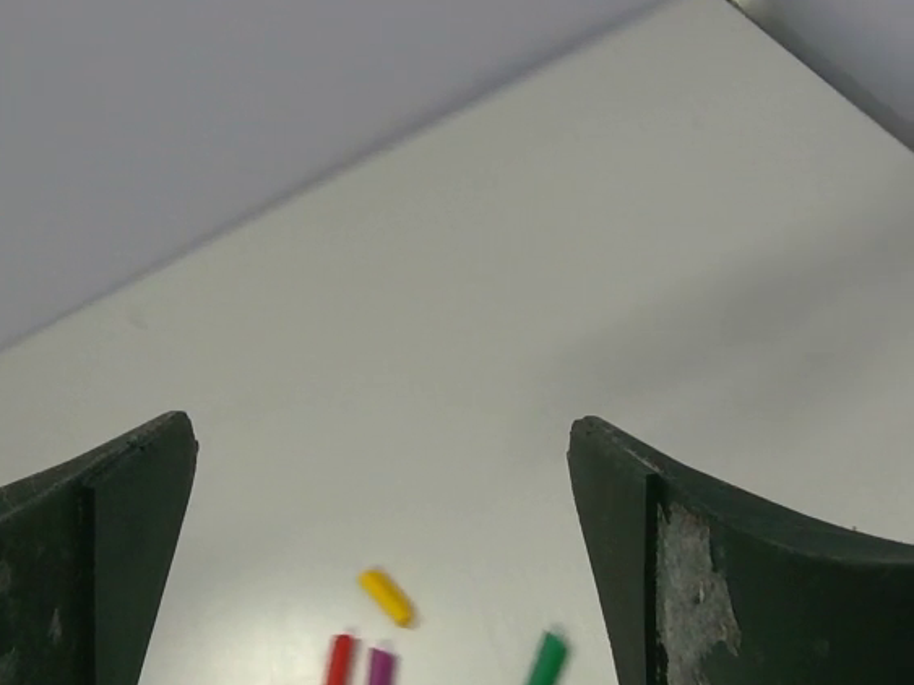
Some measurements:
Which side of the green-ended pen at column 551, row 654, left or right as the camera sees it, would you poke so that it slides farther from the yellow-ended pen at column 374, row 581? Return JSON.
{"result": "left"}
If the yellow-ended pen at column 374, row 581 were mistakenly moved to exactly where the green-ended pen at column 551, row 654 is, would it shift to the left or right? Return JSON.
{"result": "right"}
